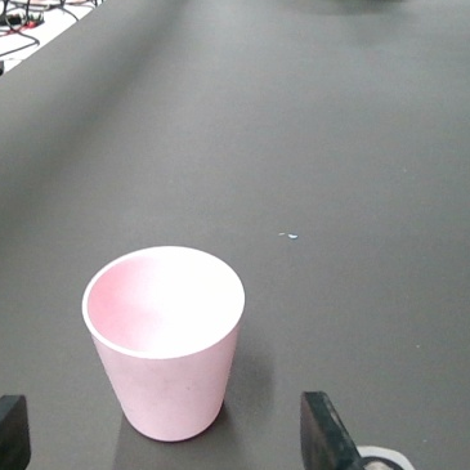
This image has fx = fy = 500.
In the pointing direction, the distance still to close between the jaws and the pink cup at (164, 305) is 11.9 centimetres.
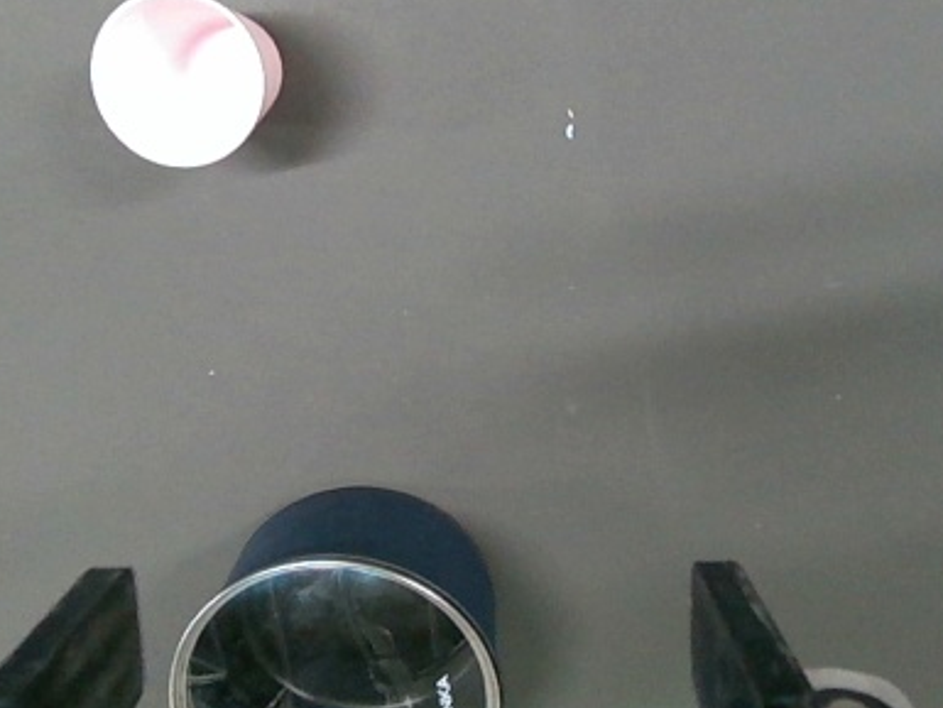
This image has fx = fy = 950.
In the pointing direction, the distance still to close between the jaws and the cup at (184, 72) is 33.0 centimetres.
